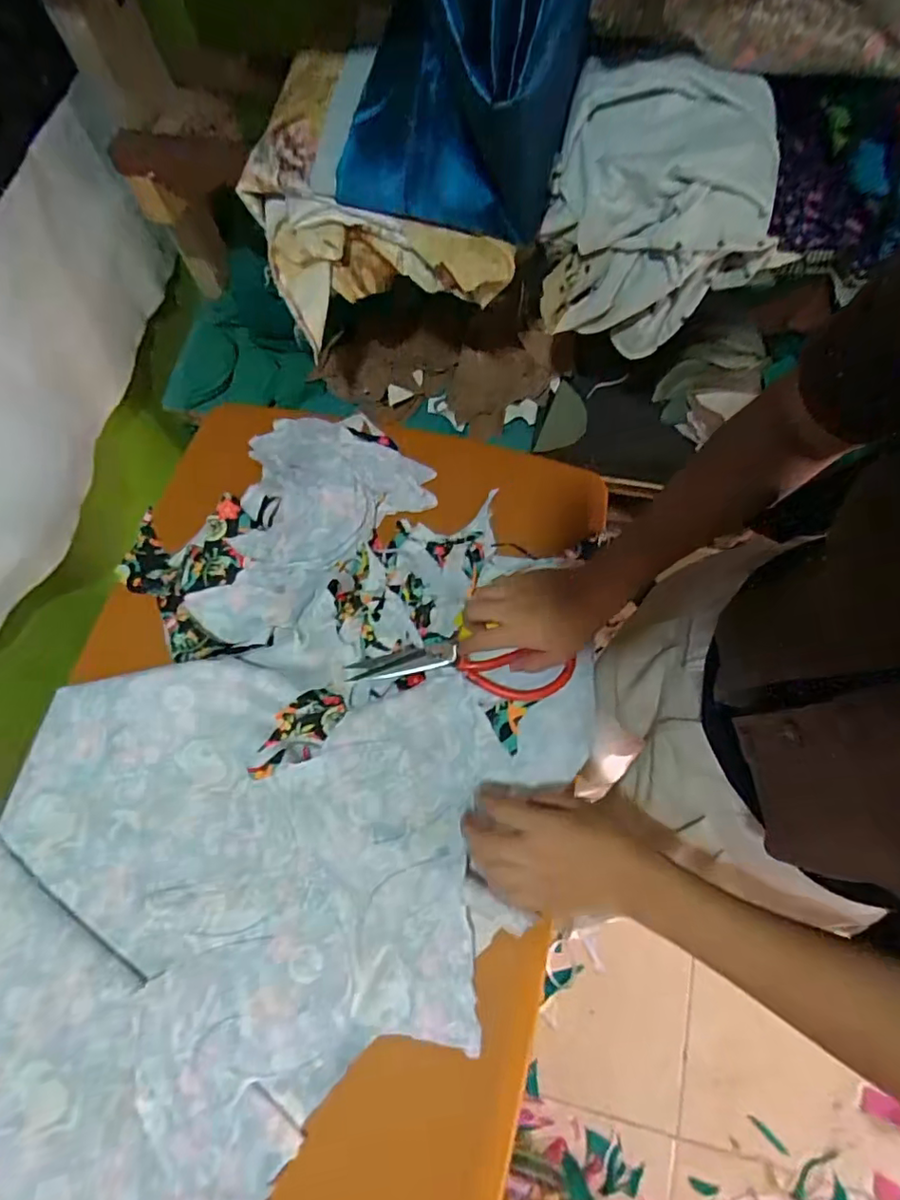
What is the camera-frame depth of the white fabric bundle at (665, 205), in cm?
49.1
